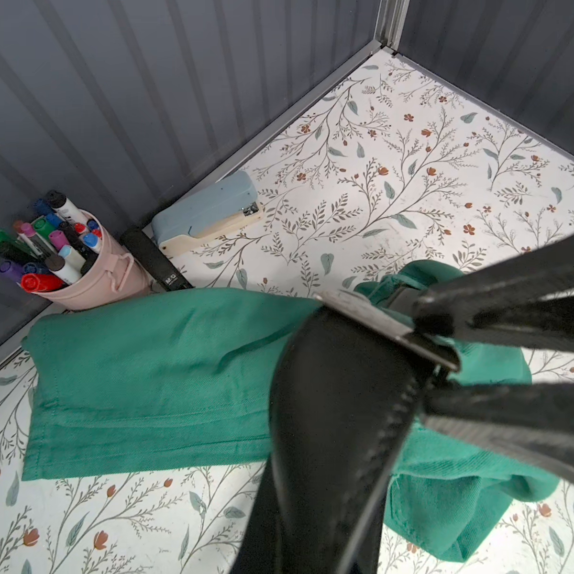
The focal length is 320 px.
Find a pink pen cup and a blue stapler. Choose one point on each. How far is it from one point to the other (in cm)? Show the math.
Pink pen cup: at (83, 279), depth ≈ 31.8 cm
Blue stapler: at (205, 211), depth ≈ 41.6 cm
Difference in the image plane ≈ 12.6 cm
Depth difference = 41.6 − 31.8 = 9.8 cm
Distance = √(difference in the image plane² + depth difference²) = √(12.6² + 9.8²) = 16.0 cm
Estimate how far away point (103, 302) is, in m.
0.358
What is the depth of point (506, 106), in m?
0.587
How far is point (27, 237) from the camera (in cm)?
31.0
